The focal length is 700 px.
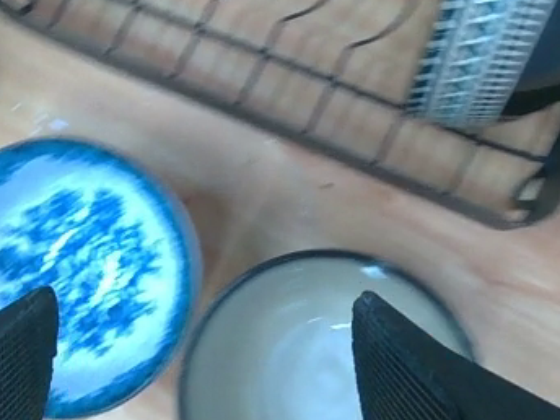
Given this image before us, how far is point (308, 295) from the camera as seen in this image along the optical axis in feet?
1.013

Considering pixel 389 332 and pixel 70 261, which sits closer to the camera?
pixel 389 332

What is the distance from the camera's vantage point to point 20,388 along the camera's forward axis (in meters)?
0.119

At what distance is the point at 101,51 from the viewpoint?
37.0 cm

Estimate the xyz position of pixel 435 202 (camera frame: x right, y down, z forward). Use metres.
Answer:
(0.074, -0.003, 0.343)

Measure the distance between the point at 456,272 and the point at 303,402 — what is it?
97 millimetres

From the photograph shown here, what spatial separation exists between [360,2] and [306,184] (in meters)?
0.097

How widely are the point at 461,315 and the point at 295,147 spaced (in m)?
0.115

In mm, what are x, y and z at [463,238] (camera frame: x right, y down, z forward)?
(88, 14, 345)

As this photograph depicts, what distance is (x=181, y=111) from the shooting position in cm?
36.5

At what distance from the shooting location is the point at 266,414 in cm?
32.2

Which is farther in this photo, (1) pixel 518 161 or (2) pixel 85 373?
(1) pixel 518 161

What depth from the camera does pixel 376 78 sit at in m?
0.354

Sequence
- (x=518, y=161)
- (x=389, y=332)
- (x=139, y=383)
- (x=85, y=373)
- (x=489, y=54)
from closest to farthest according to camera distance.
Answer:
(x=389, y=332) < (x=489, y=54) < (x=139, y=383) < (x=85, y=373) < (x=518, y=161)

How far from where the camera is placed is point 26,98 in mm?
374

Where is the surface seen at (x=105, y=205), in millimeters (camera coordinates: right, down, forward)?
(-83, -2, 327)

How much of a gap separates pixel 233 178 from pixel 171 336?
100 mm

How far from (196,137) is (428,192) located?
123 millimetres

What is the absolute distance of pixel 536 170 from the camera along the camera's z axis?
33.0 cm

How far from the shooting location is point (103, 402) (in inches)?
11.23

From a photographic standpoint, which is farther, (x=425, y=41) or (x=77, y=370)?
(x=425, y=41)

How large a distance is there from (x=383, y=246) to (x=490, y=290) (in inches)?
2.15

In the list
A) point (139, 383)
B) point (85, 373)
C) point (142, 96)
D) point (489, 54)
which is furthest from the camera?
point (142, 96)
